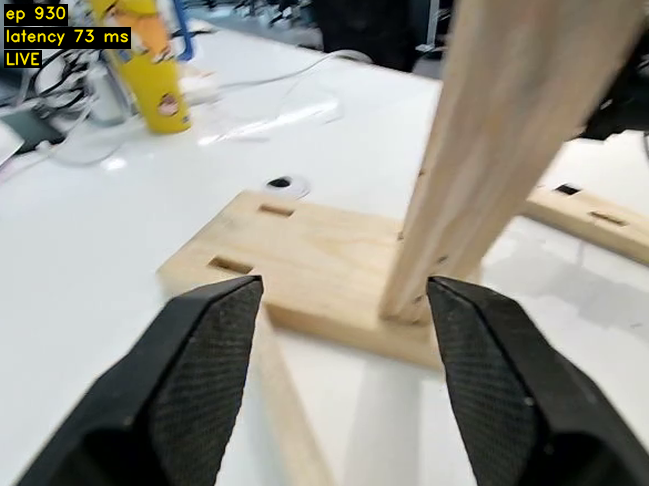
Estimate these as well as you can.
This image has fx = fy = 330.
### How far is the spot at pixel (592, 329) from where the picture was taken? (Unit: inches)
9.3 inches.

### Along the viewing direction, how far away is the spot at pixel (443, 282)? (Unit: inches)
3.5 inches.

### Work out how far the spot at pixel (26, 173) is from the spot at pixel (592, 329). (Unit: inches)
25.3 inches.

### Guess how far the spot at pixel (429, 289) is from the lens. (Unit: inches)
3.8 inches.

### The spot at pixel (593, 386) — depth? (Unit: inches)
2.0 inches.

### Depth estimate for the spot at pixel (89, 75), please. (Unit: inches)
21.7 inches.

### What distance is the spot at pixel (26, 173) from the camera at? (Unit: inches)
18.1 inches.

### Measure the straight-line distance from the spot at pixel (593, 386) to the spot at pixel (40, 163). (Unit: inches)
24.5 inches.

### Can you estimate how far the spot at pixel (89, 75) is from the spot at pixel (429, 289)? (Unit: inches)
25.9 inches.

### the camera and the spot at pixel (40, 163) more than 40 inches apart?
No.

